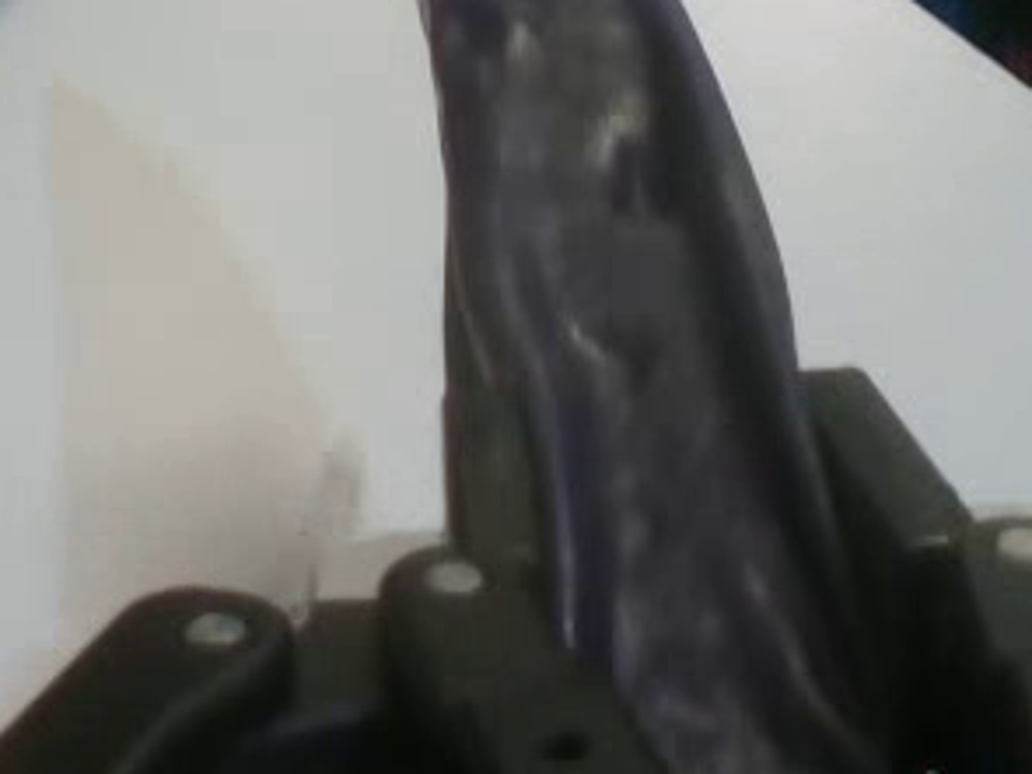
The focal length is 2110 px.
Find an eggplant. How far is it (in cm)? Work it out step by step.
Pixel: (610, 355)
Opposite edges: (446, 307), (772, 228)
Size in the image = √((772 − 446)² + (307 − 228)²) = 335 px
Actual size ≈ 2.9 cm
Distance from the camera = focal length × actual size / size in the image = 2110 × 2.9 / 335 = 18.3 cm
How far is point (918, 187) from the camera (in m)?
0.387
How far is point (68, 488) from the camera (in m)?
0.318
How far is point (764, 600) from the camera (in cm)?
16.1
